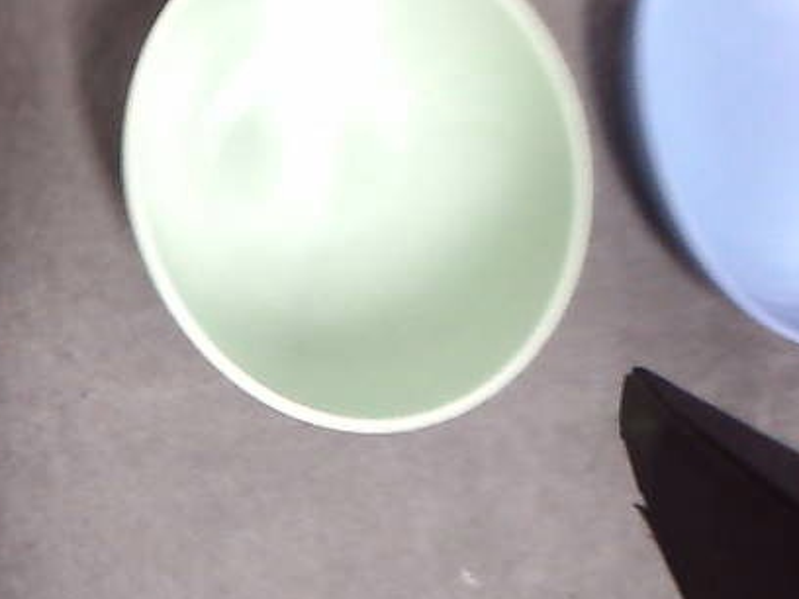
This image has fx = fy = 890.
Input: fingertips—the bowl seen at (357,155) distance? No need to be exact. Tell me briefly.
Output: The bowl seen at (357,155) is located 17 centimeters from the end effector's fingertips.
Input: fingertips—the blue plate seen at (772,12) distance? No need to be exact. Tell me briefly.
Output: The blue plate seen at (772,12) is located 33 centimeters from the end effector's fingertips.
